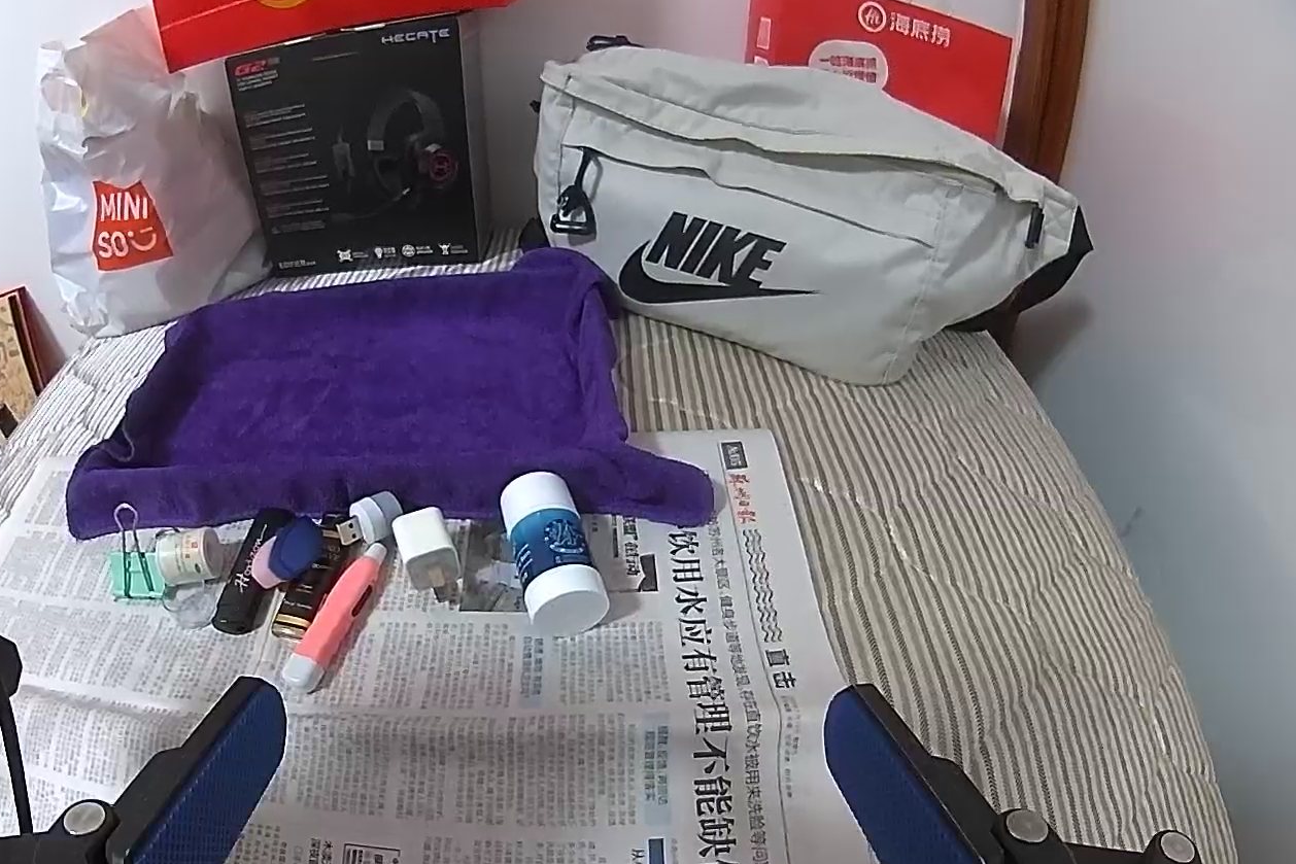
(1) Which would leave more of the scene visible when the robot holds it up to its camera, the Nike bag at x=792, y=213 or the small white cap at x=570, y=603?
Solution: The small white cap.
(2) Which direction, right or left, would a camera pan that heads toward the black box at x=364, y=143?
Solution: Left.
